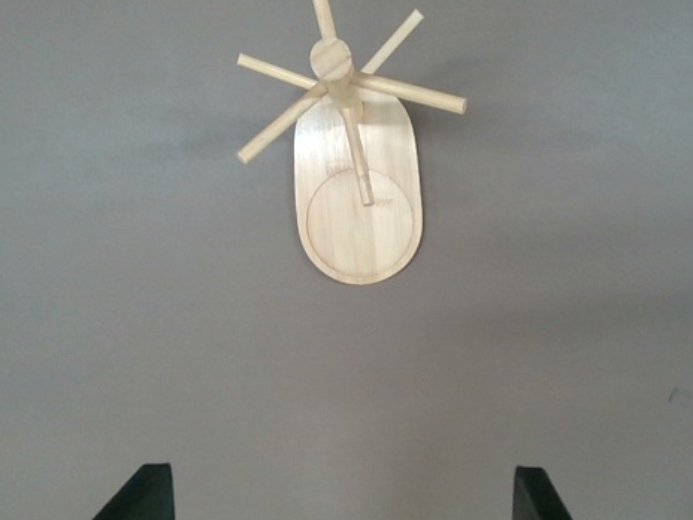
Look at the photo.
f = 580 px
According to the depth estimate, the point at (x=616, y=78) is 61 centimeters from the camera.
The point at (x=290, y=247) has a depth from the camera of 66 centimeters.
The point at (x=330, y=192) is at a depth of 64 centimeters.
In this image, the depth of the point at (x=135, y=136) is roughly 65 centimeters.
